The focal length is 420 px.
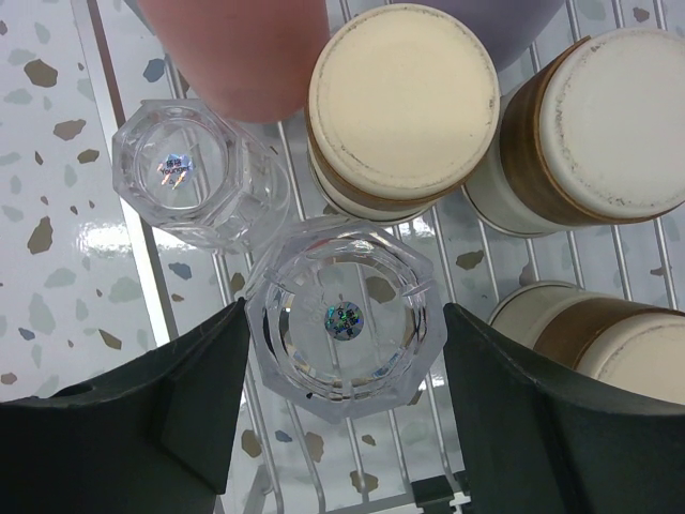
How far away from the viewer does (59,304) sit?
0.27m

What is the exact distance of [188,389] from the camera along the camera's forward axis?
0.297 feet

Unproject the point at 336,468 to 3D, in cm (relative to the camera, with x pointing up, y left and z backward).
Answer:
(-13.5, 0.9, -27.5)

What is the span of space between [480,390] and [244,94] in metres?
0.15

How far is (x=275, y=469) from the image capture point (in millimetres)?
275

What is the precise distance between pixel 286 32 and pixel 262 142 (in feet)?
0.39

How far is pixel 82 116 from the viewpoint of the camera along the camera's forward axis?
263mm

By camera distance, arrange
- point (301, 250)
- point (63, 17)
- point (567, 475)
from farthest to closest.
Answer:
point (63, 17)
point (301, 250)
point (567, 475)

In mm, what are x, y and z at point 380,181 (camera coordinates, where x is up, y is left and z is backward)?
(27, -10, -138)

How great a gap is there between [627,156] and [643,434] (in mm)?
125

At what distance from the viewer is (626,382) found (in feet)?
0.47

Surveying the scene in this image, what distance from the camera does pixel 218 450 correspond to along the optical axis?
0.11m

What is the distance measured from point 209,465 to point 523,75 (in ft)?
0.91

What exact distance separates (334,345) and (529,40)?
0.550 ft

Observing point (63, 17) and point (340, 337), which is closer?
point (340, 337)

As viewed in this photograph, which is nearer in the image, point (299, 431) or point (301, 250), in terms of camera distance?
point (301, 250)

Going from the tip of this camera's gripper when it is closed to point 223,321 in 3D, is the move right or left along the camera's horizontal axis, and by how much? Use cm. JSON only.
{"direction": "left", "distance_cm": 3.6}

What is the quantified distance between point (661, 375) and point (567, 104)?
99mm

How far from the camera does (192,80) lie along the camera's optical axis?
0.18 metres

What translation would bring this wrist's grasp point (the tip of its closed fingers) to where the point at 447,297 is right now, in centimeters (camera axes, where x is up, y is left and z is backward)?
(-0.4, -6.4, -12.2)

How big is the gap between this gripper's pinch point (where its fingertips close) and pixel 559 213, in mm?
91

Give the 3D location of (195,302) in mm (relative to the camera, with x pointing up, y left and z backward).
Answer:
(-25, 100, -269)

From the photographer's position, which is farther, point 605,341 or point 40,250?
point 40,250

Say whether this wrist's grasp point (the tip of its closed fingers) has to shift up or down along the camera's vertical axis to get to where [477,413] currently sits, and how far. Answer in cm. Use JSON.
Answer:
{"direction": "down", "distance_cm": 1.8}

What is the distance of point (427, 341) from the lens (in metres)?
0.14

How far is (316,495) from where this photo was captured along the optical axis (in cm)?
27.6

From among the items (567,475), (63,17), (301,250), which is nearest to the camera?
(567,475)
